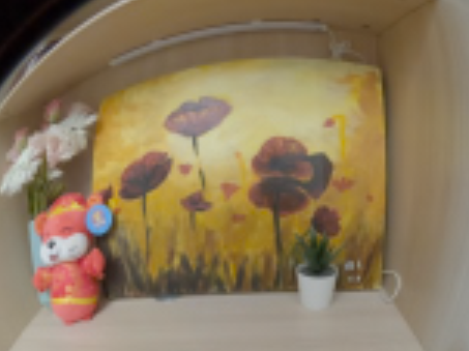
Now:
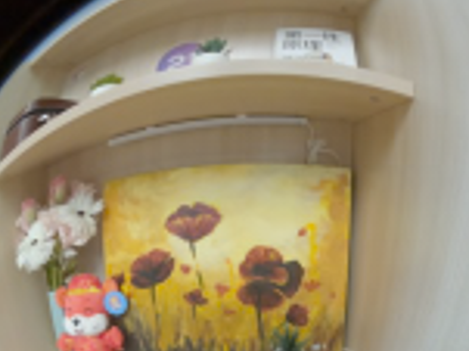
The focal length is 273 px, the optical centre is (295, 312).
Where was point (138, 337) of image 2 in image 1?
[124, 261]
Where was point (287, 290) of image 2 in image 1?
[312, 188]
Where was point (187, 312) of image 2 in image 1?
[185, 221]
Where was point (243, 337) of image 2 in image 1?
[256, 250]
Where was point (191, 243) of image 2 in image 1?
[193, 139]
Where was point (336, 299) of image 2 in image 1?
[374, 204]
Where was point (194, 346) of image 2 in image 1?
[191, 267]
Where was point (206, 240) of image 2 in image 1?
[212, 134]
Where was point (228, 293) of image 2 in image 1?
[237, 194]
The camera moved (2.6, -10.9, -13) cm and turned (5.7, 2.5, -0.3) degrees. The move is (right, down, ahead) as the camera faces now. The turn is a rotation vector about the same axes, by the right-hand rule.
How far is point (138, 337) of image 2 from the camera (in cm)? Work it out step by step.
In image 1: (124, 261)
Lens distortion: too large to triangulate
Depth ≈ 54.7 cm
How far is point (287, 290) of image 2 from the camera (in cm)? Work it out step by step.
In image 1: (312, 188)
Lens distortion: too large to triangulate
Depth ≈ 54.5 cm
